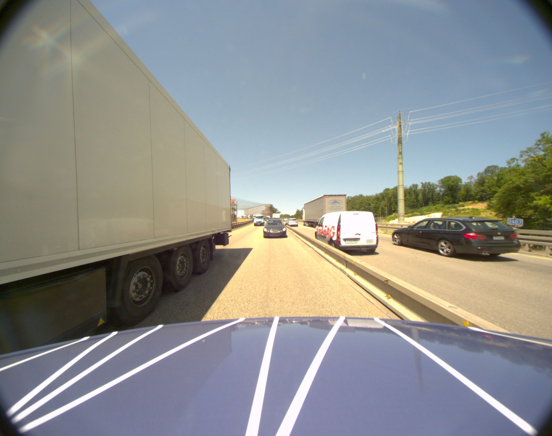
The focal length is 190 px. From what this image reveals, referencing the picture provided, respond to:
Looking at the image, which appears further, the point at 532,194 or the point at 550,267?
the point at 532,194

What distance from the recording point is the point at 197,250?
5.15 m

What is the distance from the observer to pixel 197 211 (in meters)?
5.00

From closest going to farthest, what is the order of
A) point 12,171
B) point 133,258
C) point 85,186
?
1. point 12,171
2. point 85,186
3. point 133,258

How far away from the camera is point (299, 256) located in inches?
328

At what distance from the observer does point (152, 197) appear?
3214 mm

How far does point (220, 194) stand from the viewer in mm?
7155

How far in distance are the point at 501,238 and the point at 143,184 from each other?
8.74m

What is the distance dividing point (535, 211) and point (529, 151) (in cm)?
1509

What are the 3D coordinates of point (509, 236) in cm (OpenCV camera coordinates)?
(627, 44, 523)

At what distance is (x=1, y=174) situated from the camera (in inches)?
56.5

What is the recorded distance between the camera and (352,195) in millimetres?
20396

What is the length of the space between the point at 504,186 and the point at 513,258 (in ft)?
235

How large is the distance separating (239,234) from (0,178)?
19.3 metres

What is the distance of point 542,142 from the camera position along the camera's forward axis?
39.5 metres

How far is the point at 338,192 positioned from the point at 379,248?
15277 mm

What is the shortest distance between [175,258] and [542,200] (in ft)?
209

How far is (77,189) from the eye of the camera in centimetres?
198

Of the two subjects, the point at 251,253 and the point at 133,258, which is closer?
the point at 133,258

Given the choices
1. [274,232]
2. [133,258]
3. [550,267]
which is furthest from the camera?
[274,232]

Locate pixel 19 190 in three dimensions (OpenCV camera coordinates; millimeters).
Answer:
(-2040, -237, 1534)

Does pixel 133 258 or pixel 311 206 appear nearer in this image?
pixel 133 258

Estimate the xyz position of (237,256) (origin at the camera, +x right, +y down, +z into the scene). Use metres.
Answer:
(-1.76, 1.61, 8.52)
